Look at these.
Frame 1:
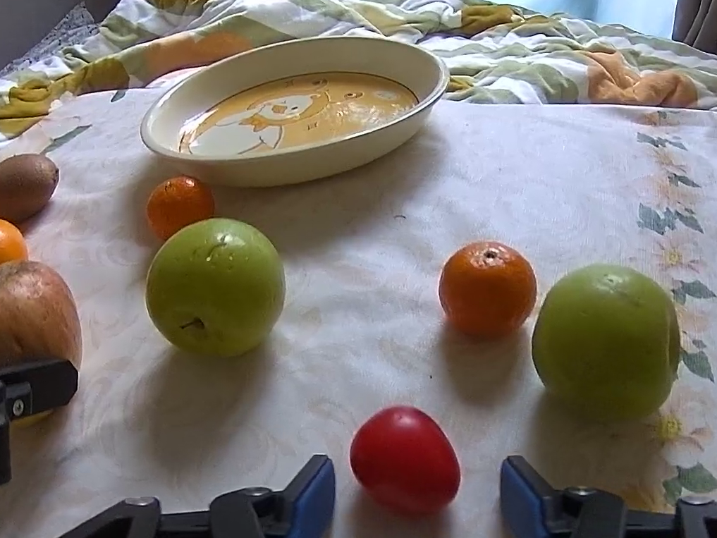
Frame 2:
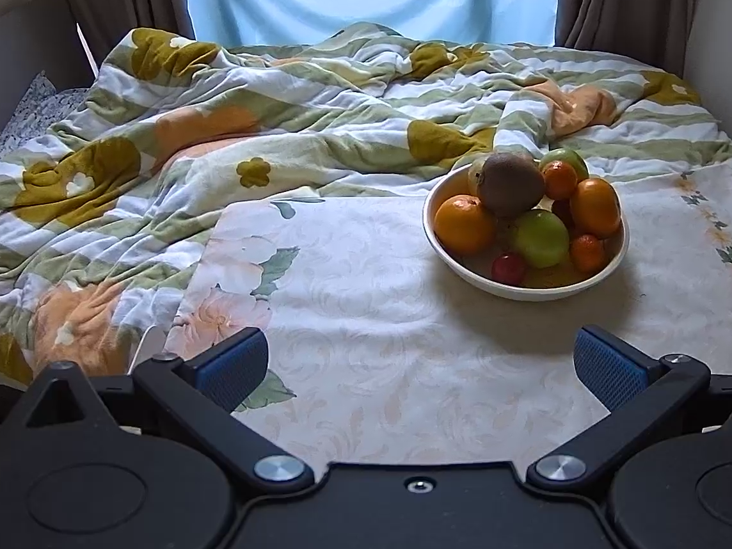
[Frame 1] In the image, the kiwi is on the left.
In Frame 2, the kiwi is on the right.
